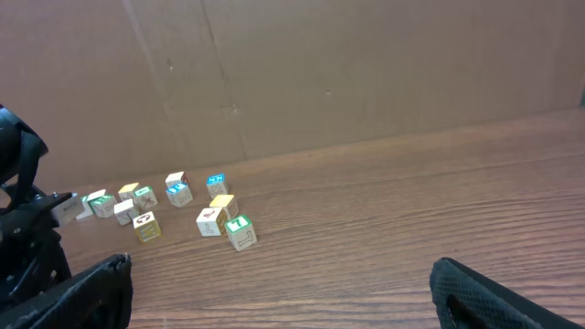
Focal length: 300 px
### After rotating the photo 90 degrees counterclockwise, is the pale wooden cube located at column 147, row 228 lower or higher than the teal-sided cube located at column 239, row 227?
lower

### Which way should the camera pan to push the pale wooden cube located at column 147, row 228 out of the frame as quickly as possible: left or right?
right

